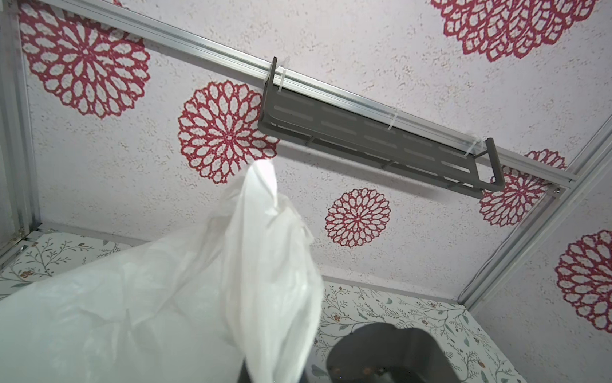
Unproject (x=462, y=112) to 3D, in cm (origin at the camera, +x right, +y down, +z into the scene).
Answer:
(32.8, -15.8, 56.6)

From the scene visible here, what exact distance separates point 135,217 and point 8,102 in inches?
11.29

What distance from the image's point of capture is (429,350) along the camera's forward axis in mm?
155

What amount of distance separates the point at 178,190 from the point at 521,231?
902mm

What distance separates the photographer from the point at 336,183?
0.595m

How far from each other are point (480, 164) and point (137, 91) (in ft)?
2.449

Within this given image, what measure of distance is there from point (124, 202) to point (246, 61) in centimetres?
39.4

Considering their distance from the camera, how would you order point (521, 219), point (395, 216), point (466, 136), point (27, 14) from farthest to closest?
1. point (521, 219)
2. point (395, 216)
3. point (466, 136)
4. point (27, 14)

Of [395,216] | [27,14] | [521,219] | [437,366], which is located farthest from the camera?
[521,219]

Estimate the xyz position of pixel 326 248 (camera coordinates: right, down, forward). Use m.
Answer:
(0.049, 0.144, 0.681)

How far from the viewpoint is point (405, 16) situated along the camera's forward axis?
0.455 metres

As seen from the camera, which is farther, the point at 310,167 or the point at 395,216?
the point at 395,216

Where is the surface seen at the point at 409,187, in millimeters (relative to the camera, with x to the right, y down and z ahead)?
(248, -10, 640)

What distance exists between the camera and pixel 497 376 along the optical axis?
0.630 m

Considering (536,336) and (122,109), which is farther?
(536,336)

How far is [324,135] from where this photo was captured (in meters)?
0.395

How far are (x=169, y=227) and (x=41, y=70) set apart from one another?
36.2cm

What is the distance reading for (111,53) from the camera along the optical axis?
38.2 centimetres

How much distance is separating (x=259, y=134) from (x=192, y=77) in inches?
6.30

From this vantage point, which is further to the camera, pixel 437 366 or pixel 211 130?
pixel 211 130

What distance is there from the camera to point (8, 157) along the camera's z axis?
1.268ft

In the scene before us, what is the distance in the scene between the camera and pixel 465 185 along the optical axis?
0.536 meters

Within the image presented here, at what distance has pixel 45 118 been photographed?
0.400 meters
